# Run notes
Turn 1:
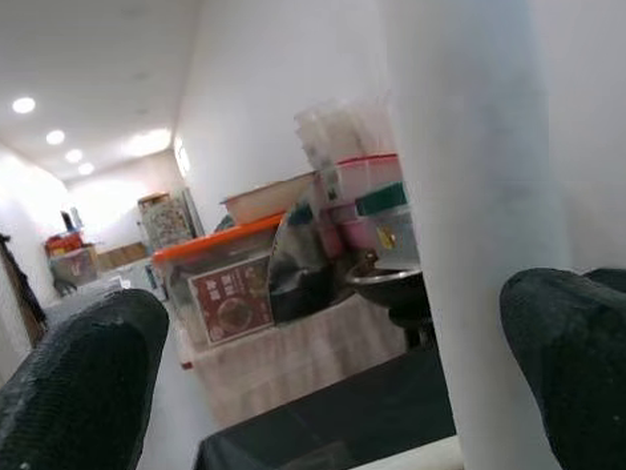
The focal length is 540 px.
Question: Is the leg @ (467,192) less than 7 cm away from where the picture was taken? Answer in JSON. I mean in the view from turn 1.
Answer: {"result": false}

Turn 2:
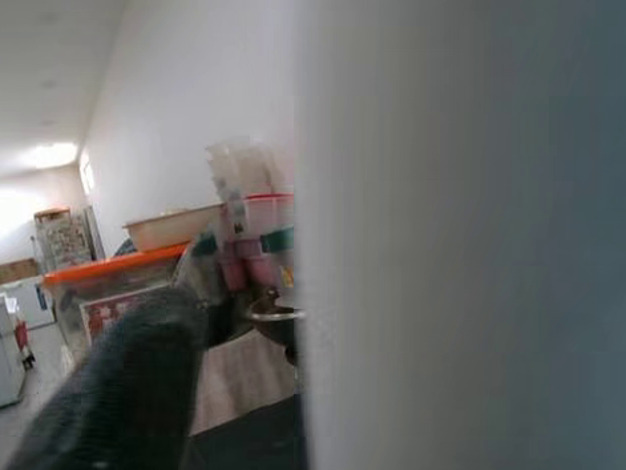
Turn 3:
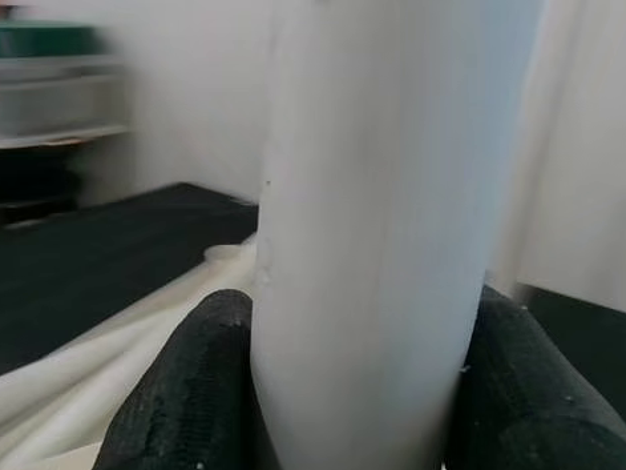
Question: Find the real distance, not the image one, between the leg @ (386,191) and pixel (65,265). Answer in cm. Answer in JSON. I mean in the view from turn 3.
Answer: {"result_cm": 74.4}

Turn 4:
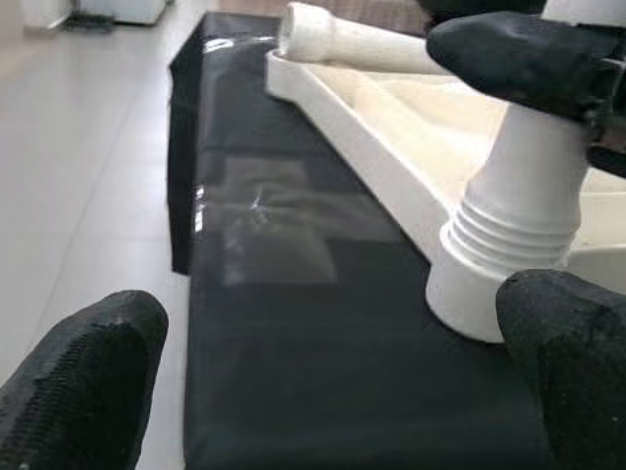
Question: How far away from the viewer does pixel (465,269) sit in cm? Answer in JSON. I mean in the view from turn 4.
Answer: {"result_cm": 23.8}

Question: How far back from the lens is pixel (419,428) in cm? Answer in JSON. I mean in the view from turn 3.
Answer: {"result_cm": 6.9}

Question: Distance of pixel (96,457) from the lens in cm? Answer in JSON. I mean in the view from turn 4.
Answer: {"result_cm": 6.8}

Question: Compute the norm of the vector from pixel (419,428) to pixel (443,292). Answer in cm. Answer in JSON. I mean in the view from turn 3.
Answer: {"result_cm": 1.9}

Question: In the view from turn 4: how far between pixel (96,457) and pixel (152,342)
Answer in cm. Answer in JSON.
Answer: {"result_cm": 2.5}

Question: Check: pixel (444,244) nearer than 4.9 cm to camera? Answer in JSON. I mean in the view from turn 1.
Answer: {"result": false}

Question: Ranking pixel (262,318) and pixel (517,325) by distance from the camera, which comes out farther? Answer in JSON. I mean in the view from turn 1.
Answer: {"result": "pixel (262,318)"}

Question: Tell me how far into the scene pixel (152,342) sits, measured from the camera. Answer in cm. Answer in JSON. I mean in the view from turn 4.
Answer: {"result_cm": 9.0}

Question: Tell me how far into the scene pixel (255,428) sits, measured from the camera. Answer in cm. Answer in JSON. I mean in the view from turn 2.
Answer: {"result_cm": 84.8}

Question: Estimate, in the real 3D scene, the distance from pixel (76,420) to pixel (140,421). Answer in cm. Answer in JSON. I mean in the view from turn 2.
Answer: {"result_cm": 0.8}

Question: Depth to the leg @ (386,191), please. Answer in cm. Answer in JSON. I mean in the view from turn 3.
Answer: {"result_cm": 5.8}

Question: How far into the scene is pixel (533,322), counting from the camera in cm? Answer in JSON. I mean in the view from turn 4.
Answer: {"result_cm": 8.9}

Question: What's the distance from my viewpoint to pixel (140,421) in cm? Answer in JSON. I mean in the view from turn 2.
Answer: {"result_cm": 6.8}

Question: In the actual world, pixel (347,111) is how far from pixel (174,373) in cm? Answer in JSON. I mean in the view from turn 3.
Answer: {"result_cm": 3.8}

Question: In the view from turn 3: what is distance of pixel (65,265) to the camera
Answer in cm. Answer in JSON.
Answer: {"result_cm": 71.5}

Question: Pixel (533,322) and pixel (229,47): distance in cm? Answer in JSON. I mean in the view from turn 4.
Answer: {"result_cm": 64.7}

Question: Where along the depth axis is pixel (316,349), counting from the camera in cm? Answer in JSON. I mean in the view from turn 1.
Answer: {"result_cm": 124.3}

